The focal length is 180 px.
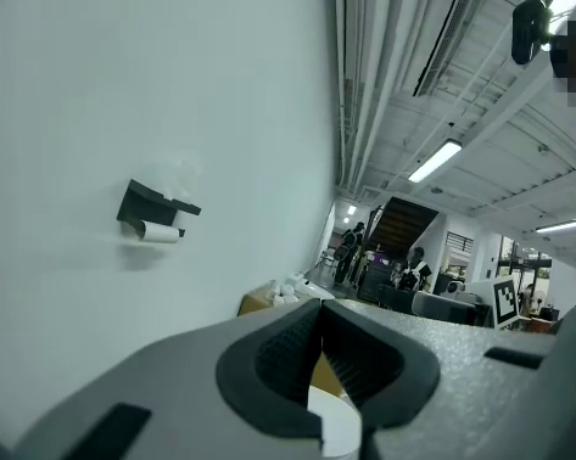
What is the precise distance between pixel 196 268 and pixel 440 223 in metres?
4.744

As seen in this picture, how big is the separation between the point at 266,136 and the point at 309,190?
1176 millimetres

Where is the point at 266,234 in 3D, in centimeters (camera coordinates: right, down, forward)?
(-14.9, 3.0, 125.0)

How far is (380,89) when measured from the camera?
1.250 m

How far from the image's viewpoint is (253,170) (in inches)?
32.80

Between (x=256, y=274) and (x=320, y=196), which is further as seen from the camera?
(x=320, y=196)

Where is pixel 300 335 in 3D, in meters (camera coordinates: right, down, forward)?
(0.005, 0.054, 0.087)

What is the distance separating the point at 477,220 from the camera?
2919 mm

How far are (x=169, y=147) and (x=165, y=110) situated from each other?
0.095 metres

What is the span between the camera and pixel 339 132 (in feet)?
7.241

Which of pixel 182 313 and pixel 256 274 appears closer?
pixel 182 313

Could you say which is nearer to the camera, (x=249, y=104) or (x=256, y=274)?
(x=249, y=104)

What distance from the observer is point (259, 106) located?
0.667 meters

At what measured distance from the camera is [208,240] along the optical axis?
2.340 ft

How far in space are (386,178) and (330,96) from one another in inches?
97.26

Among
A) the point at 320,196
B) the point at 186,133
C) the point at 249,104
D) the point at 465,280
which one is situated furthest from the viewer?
the point at 465,280

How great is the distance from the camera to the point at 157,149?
386mm

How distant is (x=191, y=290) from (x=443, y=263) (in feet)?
16.142

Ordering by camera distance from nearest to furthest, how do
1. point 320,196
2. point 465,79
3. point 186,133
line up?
point 186,133 → point 465,79 → point 320,196

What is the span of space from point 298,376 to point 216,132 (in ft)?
2.095

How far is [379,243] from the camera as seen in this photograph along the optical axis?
4477 millimetres

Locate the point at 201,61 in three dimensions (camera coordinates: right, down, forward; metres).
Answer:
(-0.248, -0.434, 0.358)

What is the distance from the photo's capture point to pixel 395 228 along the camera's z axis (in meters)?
4.086
